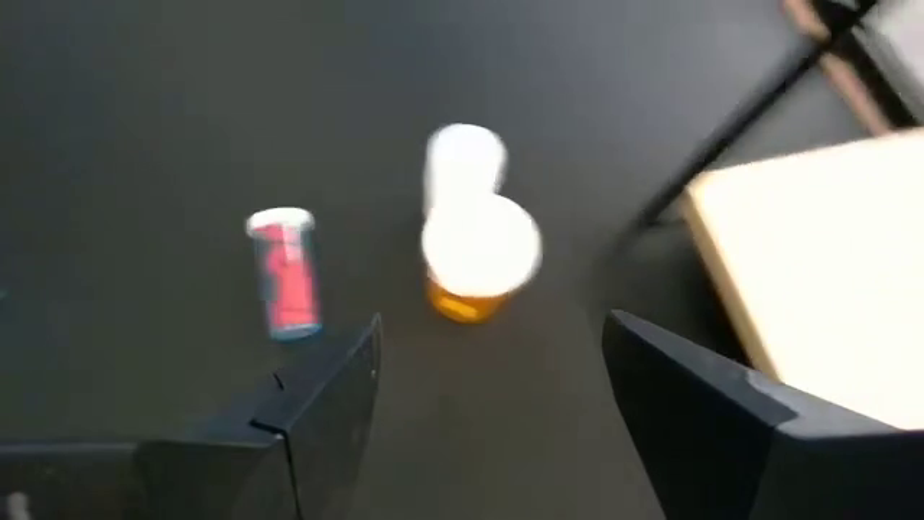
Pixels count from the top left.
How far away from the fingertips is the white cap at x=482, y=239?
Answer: 8.7 cm.
